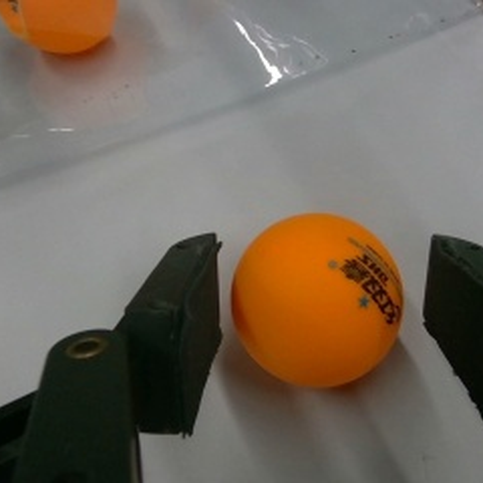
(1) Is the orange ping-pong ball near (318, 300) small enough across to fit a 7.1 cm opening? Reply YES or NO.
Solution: YES
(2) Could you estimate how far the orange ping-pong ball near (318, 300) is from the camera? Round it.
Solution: 8 cm
